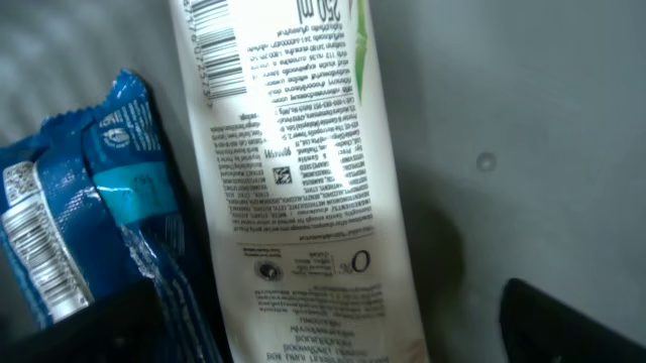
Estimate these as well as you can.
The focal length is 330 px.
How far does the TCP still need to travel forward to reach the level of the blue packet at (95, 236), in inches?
0.4 inches
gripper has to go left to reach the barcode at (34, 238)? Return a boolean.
true
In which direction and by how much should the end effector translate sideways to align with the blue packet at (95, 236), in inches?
2.7 inches left
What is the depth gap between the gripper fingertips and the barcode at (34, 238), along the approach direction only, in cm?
0.9 centimetres
